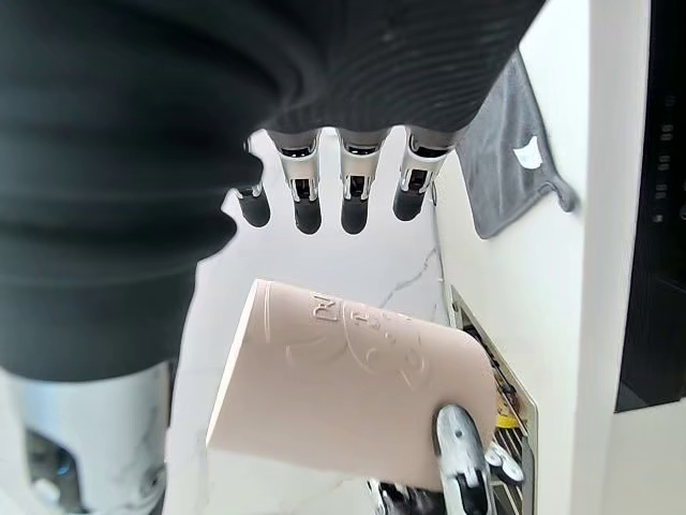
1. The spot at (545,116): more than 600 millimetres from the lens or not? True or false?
False.
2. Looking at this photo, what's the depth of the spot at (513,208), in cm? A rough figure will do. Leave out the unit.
37
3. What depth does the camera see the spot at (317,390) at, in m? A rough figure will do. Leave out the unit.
0.13
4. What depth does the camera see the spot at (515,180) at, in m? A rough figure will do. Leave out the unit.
0.36
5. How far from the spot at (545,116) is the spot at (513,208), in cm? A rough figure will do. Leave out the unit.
11
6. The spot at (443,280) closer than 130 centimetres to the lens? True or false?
True.
